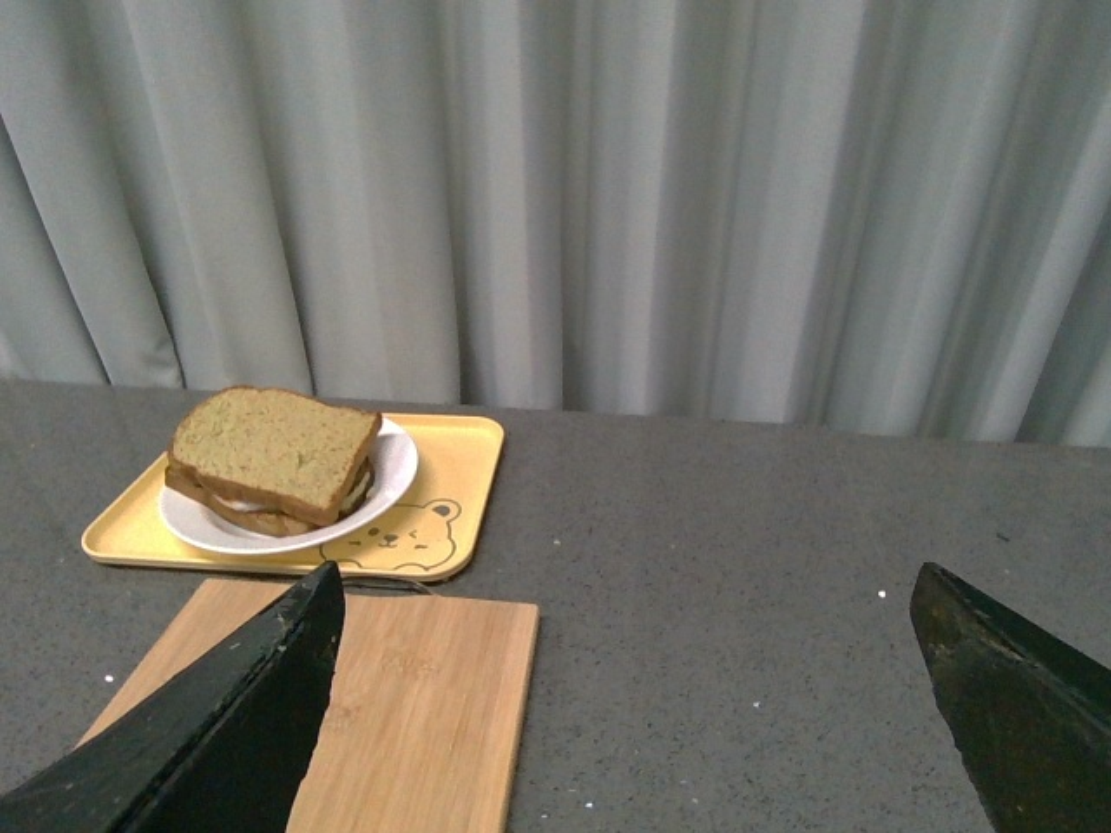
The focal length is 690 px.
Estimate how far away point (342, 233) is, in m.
0.657
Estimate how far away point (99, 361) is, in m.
0.774
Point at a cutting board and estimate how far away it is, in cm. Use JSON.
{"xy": [419, 741], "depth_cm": 36.6}
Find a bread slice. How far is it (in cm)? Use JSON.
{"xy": [271, 455], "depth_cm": 51.9}
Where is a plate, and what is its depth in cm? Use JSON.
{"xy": [191, 519], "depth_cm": 52.3}
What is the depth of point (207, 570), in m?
0.520
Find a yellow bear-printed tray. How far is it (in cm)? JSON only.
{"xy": [422, 538], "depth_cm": 54.9}
